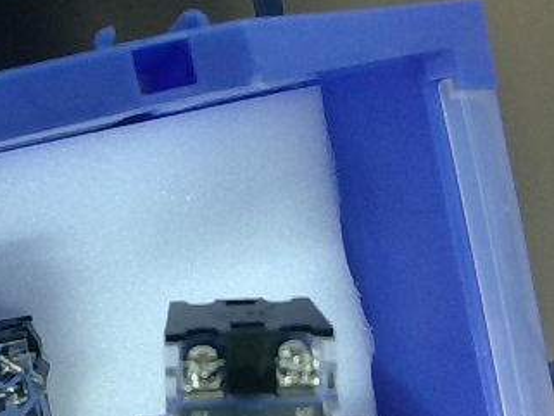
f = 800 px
Question: Distance of the spot at pixel (88, 368) from the lens?
[A] 17 centimetres
[B] 25 centimetres
Answer: B

Question: Distance of the spot at pixel (268, 373) from the lens?
[A] 10 centimetres
[B] 14 centimetres
[C] 6 centimetres
Answer: B

Question: Distance of the spot at pixel (176, 282) from the lens?
[A] 50 centimetres
[B] 25 centimetres
Answer: B

